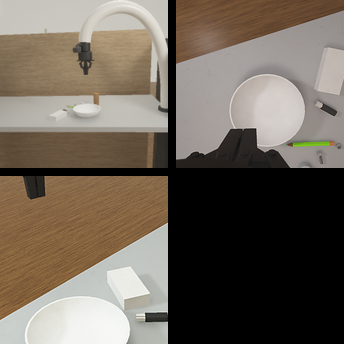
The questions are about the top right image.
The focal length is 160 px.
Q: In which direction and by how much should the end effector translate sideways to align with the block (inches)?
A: Right 6.3 in.
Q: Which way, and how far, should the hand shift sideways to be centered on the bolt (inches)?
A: Right 5.9 in.
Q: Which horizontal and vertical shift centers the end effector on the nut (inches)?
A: Right 7.9 in, then down 6.0 in.
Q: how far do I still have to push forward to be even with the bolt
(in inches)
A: 9.2 in.
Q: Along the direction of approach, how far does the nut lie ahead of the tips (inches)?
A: 9.4 in.
